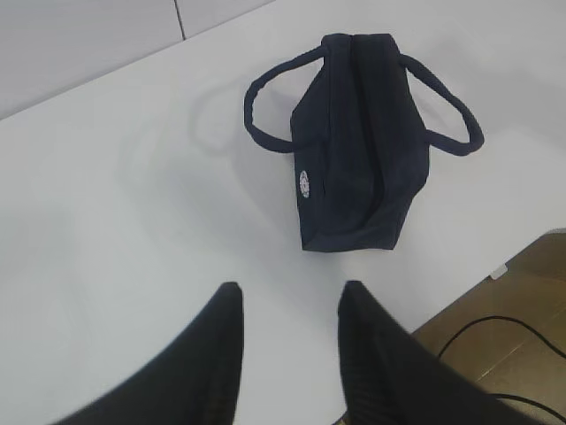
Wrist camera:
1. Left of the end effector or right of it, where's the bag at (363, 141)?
right
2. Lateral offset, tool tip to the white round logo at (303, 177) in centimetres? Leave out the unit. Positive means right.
2.1
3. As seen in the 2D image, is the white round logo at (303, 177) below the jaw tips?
no
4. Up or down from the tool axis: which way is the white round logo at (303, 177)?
down
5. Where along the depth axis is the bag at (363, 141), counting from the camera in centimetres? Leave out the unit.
42.6
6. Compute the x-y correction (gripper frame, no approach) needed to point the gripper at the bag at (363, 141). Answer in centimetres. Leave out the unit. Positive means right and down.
[7.4, 2.9]
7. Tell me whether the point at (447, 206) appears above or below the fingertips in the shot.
above
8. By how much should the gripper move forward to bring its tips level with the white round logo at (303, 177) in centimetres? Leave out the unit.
40.8
